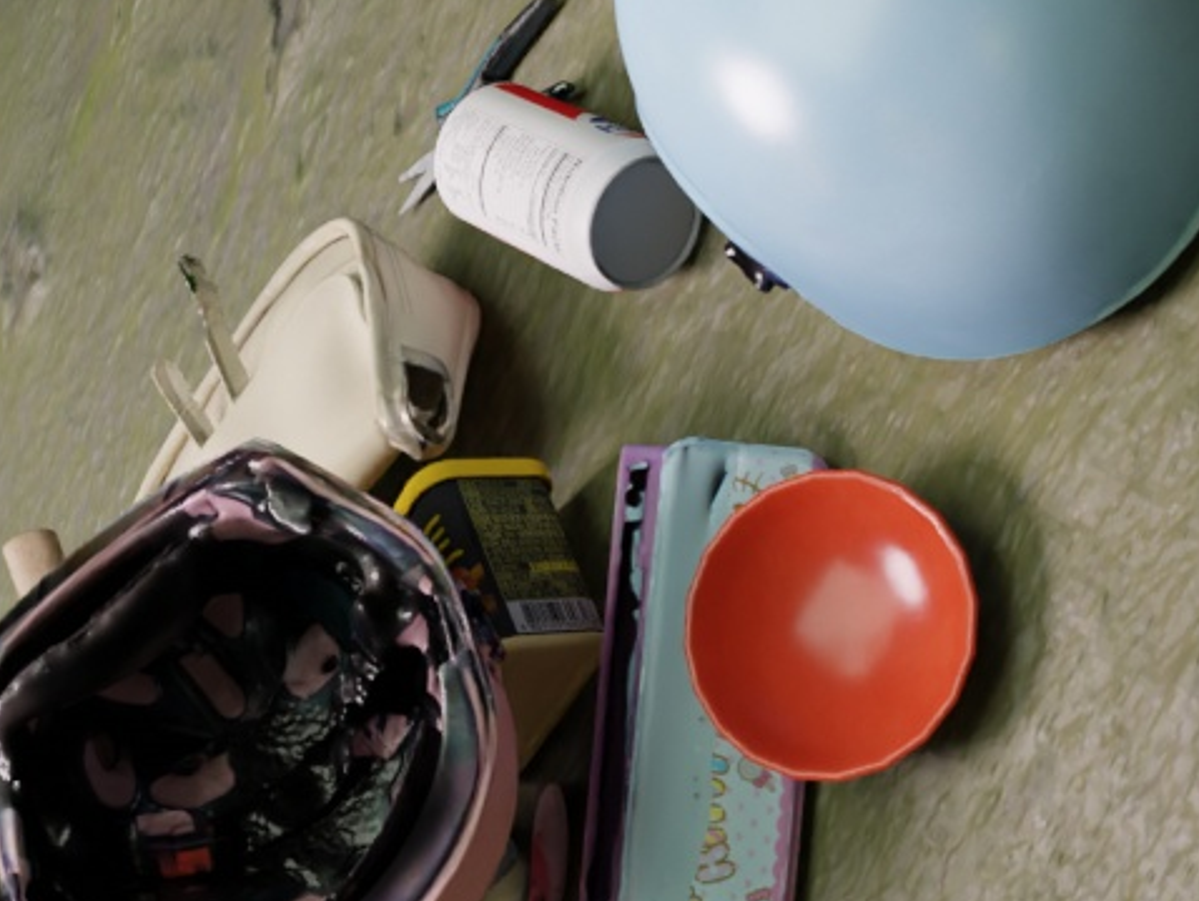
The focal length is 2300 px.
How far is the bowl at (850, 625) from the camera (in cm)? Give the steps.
Edges: (832, 468), (832, 782)
Physical size ≈ 12.3 cm
Size in the image = 782 - 468 = 314 px
Depth = focal length * physical size / size in the image = 2300 * 12.3 / 314 = 90.1 cm
